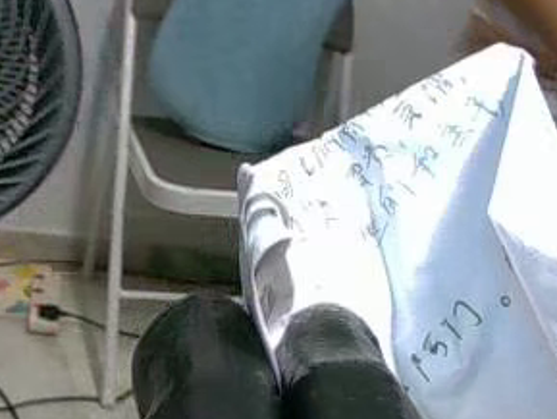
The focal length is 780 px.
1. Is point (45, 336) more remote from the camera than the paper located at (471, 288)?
yes
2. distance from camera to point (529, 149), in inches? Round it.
Close to 5 inches.
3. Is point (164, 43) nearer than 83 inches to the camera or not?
yes
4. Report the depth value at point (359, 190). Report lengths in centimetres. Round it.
Somewhere near 12 centimetres.
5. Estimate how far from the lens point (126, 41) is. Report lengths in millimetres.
The depth is 1288 millimetres.
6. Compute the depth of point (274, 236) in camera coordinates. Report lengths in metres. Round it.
The depth is 0.11 metres.
